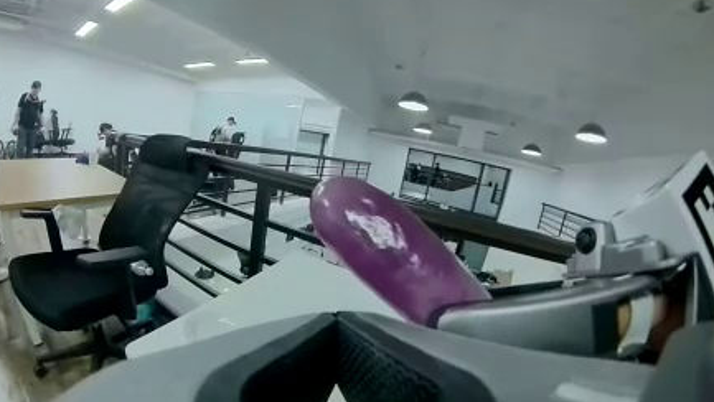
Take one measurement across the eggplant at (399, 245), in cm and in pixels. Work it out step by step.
Actual size ≈ 4.4 cm
Edges: (365, 282), (421, 222)
Size in pixels = √((421 − 365)² + (282 − 222)²) = 82 px
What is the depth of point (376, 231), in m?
0.126
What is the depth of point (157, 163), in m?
1.103
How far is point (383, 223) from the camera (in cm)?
12.7
